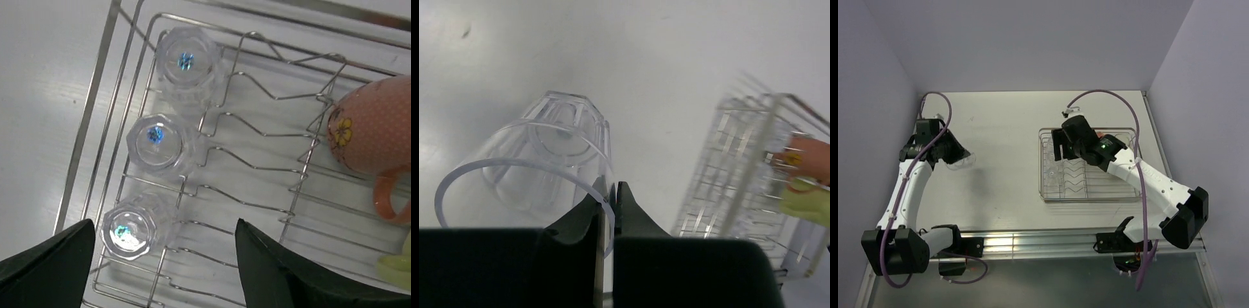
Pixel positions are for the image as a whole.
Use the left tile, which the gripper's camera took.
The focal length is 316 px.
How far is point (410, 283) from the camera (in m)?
0.25
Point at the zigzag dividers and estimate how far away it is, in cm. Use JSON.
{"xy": [266, 168], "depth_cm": 33.1}
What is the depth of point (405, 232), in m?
0.32
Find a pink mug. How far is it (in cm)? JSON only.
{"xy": [376, 135], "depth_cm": 22.2}
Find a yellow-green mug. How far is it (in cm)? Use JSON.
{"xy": [405, 267], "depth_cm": 26.7}
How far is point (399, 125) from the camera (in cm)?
20.3
